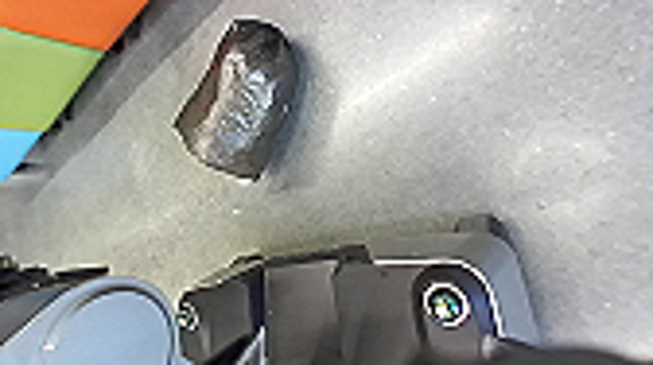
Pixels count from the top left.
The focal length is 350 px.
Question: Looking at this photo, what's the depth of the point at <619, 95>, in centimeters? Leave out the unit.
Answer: 56.9

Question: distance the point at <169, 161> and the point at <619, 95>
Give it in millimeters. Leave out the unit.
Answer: 1214

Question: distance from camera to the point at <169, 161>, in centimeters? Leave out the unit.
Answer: 122.0

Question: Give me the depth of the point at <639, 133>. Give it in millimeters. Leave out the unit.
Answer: 558

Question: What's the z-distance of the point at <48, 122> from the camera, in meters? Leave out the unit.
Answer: 1.460

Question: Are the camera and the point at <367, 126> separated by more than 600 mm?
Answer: Yes.

